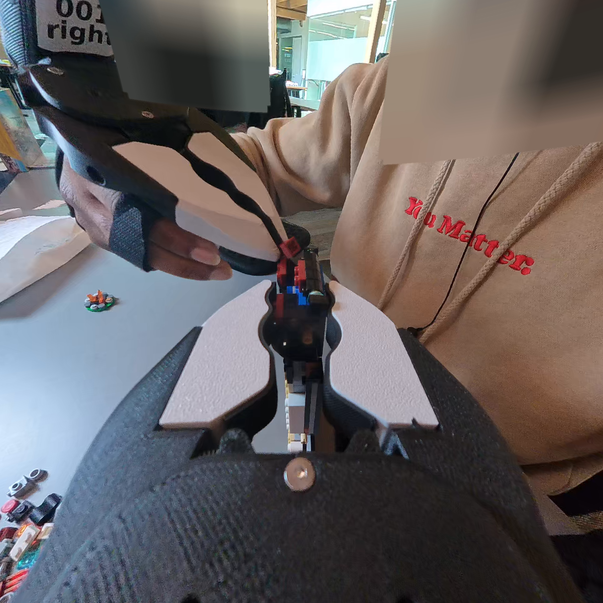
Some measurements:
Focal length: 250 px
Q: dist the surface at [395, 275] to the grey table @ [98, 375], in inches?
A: 13.4 in.
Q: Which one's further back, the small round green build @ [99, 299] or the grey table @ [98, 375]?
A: The small round green build.
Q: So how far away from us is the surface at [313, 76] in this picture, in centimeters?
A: 483.0 cm.
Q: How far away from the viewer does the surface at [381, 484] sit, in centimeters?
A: 4.9 cm.
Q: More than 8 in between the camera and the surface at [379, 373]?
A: No.
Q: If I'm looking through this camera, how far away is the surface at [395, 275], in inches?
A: 11.5 in.
